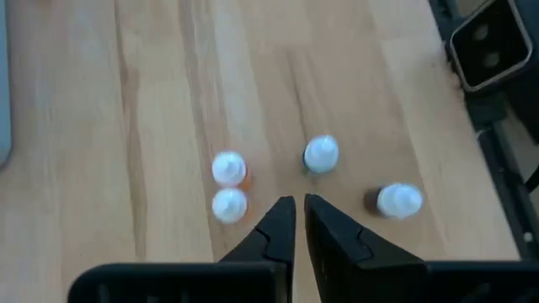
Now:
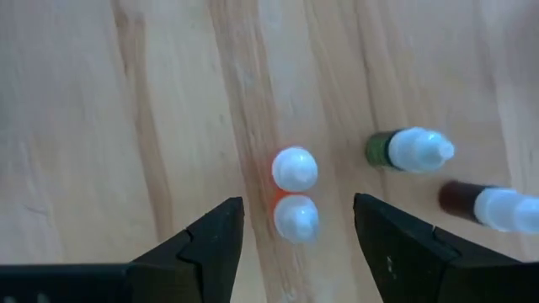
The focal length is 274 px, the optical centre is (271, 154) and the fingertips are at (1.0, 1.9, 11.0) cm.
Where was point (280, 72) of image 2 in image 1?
[234, 108]
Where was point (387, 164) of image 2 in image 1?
[306, 169]
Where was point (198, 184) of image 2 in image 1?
[168, 189]
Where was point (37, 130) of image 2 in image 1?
[58, 149]
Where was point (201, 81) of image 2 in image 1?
[176, 115]
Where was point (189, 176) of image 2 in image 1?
[162, 182]
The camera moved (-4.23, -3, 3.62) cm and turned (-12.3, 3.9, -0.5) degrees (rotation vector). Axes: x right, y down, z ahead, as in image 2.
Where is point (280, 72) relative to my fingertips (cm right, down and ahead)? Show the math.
Same point in image 1: (234, 108)
Lens distortion: small
Without the rotation = (234, 108) rotated by (12.3, -3.9, 0.5) degrees = (212, 43)
Disparity in x = 212 - 280 = -68 px
Pixels from centre = 212 - 271 = -59 px
Depth = (focal length × move right - pixels from centre × move ahead) / disparity = (274 × (-4.23) - (-59) × 3.62) / (-68) = (-1159.02 - (-213.58)) / (-68) = -945.44 / (-68) = 13.9 cm
Right of the camera = (x - centre x) × depth / focal length = (280 - 271) × 13.9 / 274 = 0.5 cm
Down from the camera = (y - centre y) × depth / focal length = (72 - 154) × 13.9 / 274 = -4.2 cm
Offset = (right, down, depth) - fingertips = (0.5, -4.2, 13.9) - (1.0, 1.9, 11.0) = (-0.5, -6.1, 2.9) cm
Would closing now pinch that exact spot? no
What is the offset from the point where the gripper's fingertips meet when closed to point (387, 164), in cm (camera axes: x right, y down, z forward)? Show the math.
Same point in image 1: (306, 169)
Lens distortion: small
Without the rotation = (306, 169) rotated by (12.3, -3.9, 0.5) degrees = (288, 110)
Disparity in x = 288 - 387 = -99 px
Pixels from centre = 288 - 271 = 17 px
Depth = (focal length × move right - pixels from centre × move ahead) / disparity = (274 × (-4.23) - 17 × 3.62) / (-99) = (-1159.02 - 61.54) / (-99) = -1220.56 / (-99) = 12.3 cm
Right of the camera = (x - centre x) × depth / focal length = (387 - 271) × 12.3 / 274 = 5.2 cm
Down from the camera = (y - centre y) × depth / focal length = (164 - 154) × 12.3 / 274 = 0.4 cm
Offset = (right, down, depth) - fingertips = (5.2, 0.4, 12.3) - (1.0, 1.9, 11.0) = (4.2, -1.5, 1.3) cm
Would closing now pinch that exact spot? no
